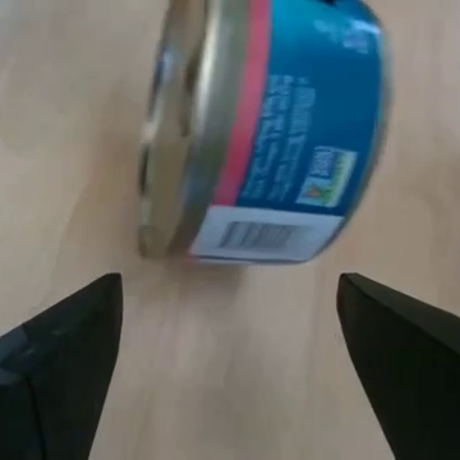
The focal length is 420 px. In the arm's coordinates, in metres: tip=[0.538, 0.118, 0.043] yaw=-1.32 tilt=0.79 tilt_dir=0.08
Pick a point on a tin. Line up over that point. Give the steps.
Tin: at (272, 53)
Going straight down, the gripper lands at: (201, 328)
Gap right in the picture ≈ -0.003 m
Gap up in the picture ≈ 0.036 m
Picture right, in the arm's axes = (cos(yaw), sin(yaw)) = (cos(-1.32), sin(-1.32)) = (0.248, -0.969)
Picture up, in the arm's axes = (-sin(yaw), cos(yaw)) = (0.969, 0.248)
Move = gap right × picture right + gap up × picture up = -0.003 × (0.248, -0.969) + 0.036 × (0.969, 0.248) = (0.034, 0.012) m
New position = tip + move = (0.538, 0.118) + (0.034, 0.012) = (0.572, 0.130) m
Length of the move = √(0.034² + 0.012²) = 0.036 m
Lined up already (within 0.02 m)? 0.036 ≥ 0.02, so no
